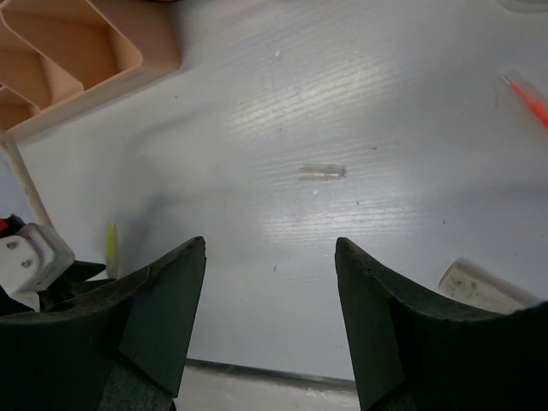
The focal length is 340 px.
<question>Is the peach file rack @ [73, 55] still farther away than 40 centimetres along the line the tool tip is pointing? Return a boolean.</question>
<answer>false</answer>
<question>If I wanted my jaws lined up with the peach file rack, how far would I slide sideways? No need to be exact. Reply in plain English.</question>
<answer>The sideways correction needed to align the end effector with the peach file rack is 18 centimetres left.</answer>
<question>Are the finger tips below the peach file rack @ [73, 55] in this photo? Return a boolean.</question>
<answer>True.</answer>
